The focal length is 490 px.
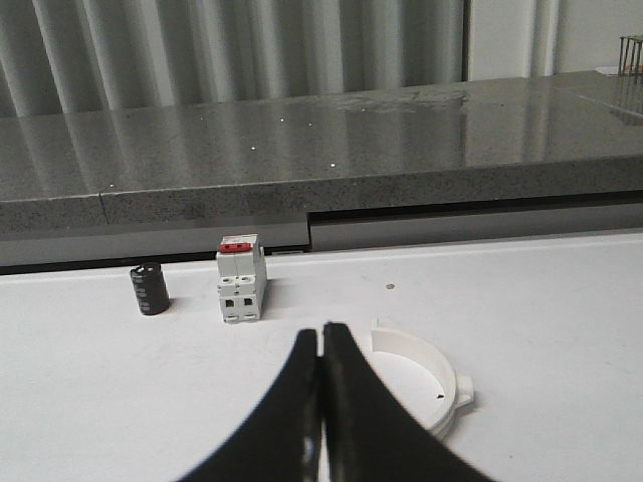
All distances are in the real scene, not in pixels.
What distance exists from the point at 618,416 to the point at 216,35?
967 mm

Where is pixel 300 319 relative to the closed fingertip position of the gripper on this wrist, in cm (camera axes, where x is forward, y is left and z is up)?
(35.8, 2.0, -5.5)

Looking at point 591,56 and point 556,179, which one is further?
point 591,56

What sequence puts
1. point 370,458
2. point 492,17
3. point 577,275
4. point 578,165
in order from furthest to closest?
point 492,17, point 578,165, point 577,275, point 370,458

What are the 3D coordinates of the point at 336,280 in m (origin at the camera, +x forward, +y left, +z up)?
(0.535, -0.019, -0.056)

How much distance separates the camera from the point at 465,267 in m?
0.536

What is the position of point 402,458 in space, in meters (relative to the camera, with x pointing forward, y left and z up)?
(0.064, -0.011, -0.030)

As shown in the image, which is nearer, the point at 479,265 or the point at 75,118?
the point at 479,265

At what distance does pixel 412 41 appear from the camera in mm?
1026

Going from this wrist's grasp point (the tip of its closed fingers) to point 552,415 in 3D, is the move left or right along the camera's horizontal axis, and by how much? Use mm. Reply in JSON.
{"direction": "right", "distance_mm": 158}

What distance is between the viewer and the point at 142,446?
0.349 m

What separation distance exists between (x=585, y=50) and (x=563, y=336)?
869 mm

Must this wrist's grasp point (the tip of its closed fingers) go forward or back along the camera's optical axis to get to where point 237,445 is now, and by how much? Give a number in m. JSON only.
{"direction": "back", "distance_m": 0.047}

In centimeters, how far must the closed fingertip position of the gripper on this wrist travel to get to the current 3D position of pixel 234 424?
27.5

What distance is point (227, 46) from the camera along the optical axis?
1.044 m

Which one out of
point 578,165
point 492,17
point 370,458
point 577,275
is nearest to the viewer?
point 370,458

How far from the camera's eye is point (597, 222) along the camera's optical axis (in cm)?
58.5

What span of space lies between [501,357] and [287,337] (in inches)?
7.17

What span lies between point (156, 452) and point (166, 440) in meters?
0.011

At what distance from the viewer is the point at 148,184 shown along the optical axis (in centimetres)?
58.2

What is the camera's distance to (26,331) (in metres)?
0.495

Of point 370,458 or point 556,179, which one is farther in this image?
point 556,179

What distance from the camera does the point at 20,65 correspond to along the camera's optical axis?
3.502ft

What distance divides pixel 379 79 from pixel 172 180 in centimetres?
63.5

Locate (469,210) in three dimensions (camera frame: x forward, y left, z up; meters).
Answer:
(0.587, -0.179, 0.022)

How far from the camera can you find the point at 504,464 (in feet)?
1.018

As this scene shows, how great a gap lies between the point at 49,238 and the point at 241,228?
9.08 inches
